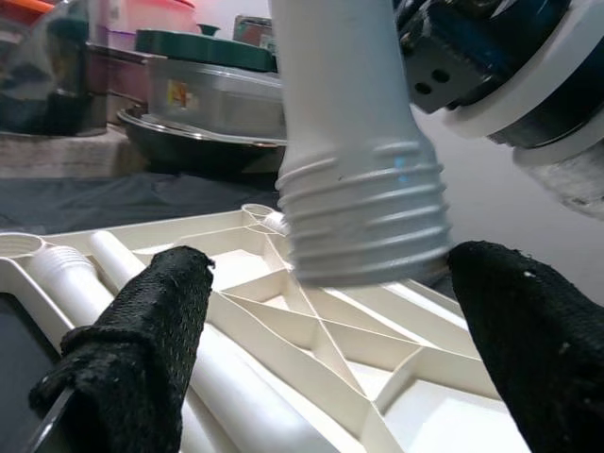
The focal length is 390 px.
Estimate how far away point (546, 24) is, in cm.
10.9
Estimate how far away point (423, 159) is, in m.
0.10
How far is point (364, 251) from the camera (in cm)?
9.9
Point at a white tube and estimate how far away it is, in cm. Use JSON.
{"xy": [360, 186], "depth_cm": 10.1}
